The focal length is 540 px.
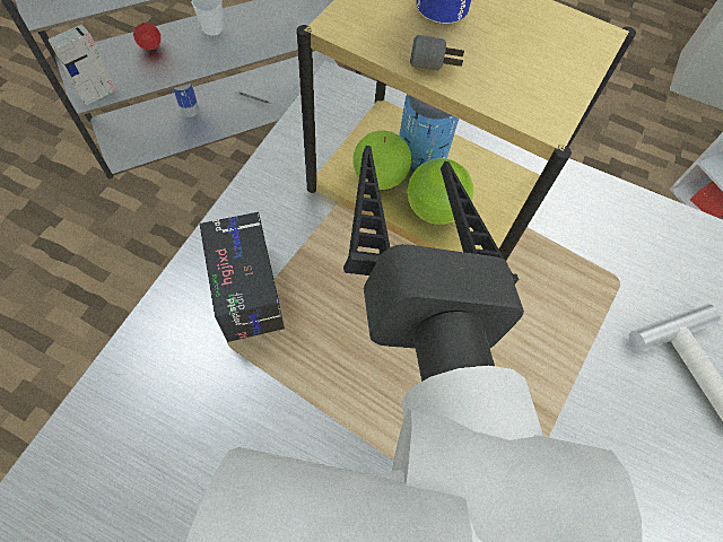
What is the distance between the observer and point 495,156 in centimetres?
76.4

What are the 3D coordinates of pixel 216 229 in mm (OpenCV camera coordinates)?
(-166, -47, 615)

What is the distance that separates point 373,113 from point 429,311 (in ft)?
1.728

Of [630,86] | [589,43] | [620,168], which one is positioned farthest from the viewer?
[630,86]

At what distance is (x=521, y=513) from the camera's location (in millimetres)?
234

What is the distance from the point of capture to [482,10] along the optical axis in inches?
21.38

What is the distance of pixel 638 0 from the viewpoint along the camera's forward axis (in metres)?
2.163

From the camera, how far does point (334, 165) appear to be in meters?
0.742

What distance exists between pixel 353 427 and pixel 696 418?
1.306ft

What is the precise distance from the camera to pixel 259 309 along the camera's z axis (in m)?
0.581

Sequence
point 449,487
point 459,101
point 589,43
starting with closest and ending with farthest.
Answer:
point 449,487, point 459,101, point 589,43

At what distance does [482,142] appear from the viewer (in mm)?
799

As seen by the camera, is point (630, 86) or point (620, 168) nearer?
point (620, 168)

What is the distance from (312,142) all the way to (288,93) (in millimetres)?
1271

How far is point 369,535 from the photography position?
7.95 inches

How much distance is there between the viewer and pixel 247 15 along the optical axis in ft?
5.308

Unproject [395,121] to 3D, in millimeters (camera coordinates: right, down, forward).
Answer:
(50, -218, 784)

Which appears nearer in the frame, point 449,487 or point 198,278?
point 449,487

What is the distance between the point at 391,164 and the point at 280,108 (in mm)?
1229

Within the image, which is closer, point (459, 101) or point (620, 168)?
point (459, 101)

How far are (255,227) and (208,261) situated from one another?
0.066 metres

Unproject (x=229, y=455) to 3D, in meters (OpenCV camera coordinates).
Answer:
(-0.056, 0.079, 0.229)

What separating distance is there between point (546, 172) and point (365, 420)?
1.067 feet
